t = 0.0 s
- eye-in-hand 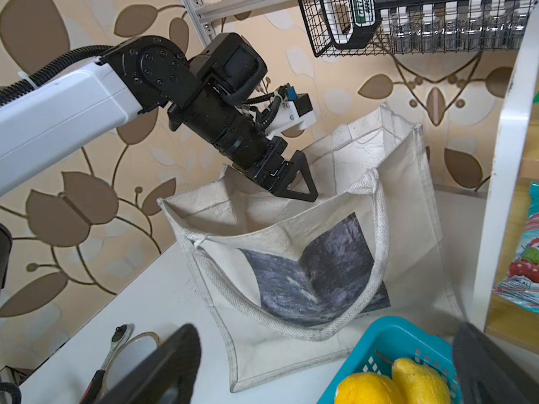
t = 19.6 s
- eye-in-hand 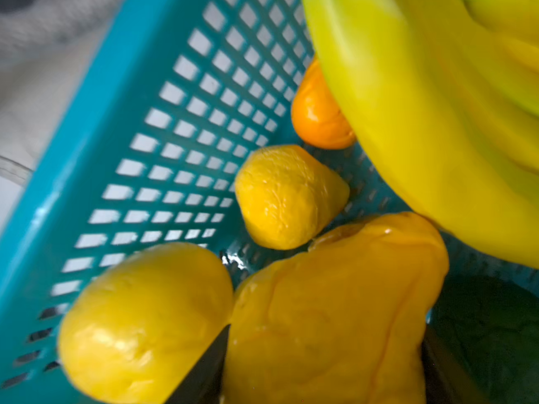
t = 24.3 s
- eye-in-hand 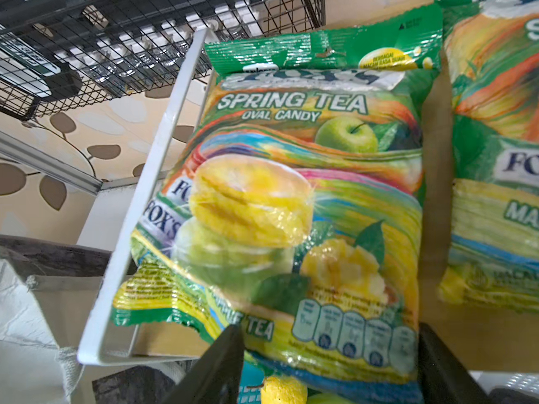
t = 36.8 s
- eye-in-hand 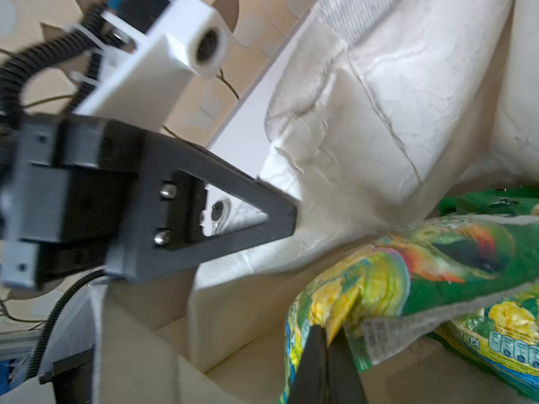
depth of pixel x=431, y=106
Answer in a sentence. The camera is 15.4 cm from pixel x=431, y=106.
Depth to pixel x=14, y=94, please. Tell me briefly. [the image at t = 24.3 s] Close to 36.4 cm.
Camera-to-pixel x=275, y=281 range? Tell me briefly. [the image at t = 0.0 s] Approximately 32.7 cm.
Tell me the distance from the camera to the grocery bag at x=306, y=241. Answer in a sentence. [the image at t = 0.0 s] Its depth is about 29.7 cm.
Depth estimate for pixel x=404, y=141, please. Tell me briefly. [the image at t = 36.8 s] Roughly 17.3 cm from the viewpoint.
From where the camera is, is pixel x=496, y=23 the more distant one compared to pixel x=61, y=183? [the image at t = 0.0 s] No
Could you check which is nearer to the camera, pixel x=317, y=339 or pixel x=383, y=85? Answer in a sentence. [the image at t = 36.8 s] Pixel x=317, y=339 sits closer.
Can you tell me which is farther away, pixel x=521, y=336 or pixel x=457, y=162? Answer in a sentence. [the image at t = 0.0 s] Pixel x=457, y=162 is farther.
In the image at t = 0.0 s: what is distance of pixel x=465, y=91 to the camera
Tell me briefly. Somewhere near 42.7 cm.
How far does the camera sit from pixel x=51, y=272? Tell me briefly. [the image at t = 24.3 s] Roughly 36.7 cm.
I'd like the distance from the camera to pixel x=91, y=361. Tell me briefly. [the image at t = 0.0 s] 61.5 cm.
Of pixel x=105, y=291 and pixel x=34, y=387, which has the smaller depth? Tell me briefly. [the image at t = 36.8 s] Should be pixel x=105, y=291.
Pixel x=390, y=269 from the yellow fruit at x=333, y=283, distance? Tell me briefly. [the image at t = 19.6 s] Approximately 1.7 cm.
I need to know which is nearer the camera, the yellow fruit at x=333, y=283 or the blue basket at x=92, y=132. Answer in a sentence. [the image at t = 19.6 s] I'd say the yellow fruit.
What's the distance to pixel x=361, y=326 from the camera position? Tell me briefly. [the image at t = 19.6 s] About 6.9 cm from the camera.
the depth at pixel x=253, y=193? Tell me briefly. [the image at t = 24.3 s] Roughly 10.7 cm from the viewpoint.
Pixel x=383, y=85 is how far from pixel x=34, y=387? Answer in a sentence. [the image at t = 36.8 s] I'd say 41.5 cm.
